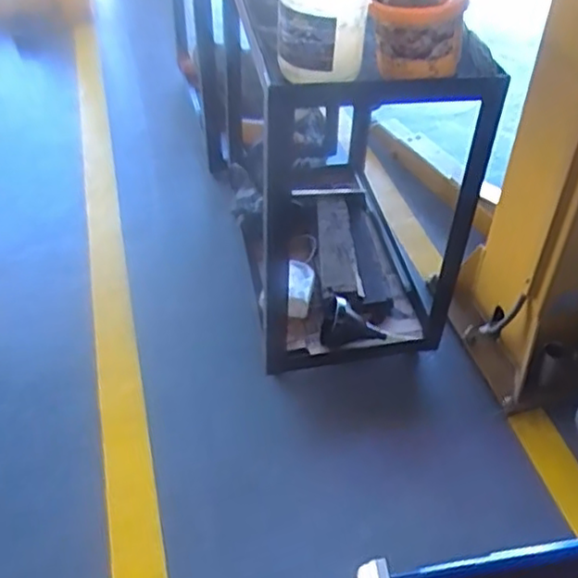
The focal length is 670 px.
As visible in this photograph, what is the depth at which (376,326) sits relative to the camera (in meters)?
1.829

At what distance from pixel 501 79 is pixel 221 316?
3.209ft

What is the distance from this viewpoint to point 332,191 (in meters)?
2.264

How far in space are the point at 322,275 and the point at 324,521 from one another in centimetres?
70.4

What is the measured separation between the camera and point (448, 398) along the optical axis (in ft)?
5.919

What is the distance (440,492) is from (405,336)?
1.364 feet

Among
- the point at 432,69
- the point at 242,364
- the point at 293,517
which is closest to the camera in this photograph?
the point at 432,69

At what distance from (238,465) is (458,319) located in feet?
2.763

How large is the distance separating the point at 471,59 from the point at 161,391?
1.102m

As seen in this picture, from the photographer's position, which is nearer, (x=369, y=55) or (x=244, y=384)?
(x=369, y=55)

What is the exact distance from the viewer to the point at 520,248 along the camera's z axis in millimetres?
1898

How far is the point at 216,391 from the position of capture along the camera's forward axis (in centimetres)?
176.0

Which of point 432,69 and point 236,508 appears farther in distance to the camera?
point 236,508

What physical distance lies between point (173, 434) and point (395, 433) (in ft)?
1.822

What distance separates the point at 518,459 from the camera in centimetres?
175.2

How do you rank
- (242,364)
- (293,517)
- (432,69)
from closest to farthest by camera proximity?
(432,69), (293,517), (242,364)

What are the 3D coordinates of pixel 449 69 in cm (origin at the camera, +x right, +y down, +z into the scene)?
(32.5, -44.6, 129.8)

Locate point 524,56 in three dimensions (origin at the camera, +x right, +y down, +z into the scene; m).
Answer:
(0.870, -0.861, 2.335)

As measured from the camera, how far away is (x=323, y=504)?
1.634 metres

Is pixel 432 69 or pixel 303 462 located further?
pixel 303 462

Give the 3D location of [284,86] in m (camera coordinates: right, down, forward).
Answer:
(-0.009, -0.395, 1.279)

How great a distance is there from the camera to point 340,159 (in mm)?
2647

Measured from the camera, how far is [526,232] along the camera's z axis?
1.863 meters
